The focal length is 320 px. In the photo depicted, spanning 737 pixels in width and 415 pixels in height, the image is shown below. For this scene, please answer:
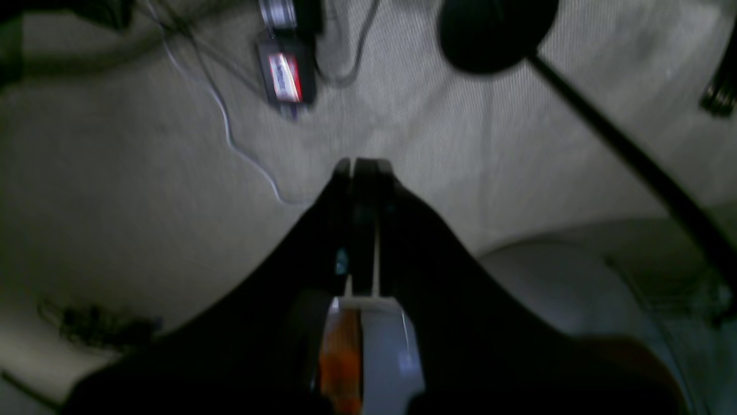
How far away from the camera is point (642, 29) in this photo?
0.777 feet
